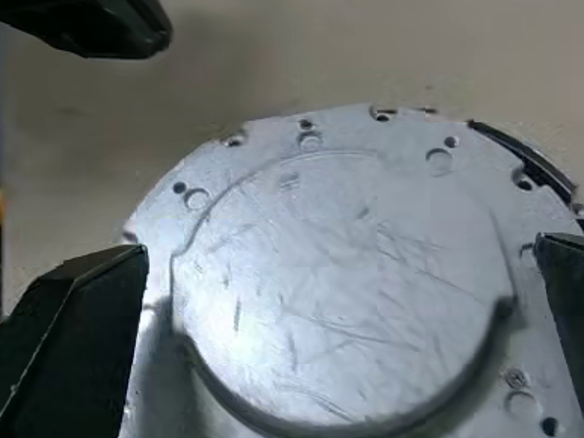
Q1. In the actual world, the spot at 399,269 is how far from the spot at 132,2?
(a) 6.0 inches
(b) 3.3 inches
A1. (b)

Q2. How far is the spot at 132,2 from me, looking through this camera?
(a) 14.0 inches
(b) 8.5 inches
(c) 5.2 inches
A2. (c)

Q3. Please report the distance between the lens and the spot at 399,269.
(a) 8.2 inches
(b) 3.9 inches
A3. (b)

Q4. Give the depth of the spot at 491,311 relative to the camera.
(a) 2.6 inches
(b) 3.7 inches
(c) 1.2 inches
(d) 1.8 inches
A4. (b)

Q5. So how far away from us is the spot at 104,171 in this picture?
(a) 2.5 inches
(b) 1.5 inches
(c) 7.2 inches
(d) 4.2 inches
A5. (c)

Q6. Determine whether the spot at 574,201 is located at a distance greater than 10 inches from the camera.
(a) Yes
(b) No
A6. (b)

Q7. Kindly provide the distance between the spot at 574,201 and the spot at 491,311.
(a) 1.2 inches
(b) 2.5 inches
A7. (a)

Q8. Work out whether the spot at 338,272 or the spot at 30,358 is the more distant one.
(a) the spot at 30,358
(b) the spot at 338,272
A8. (b)

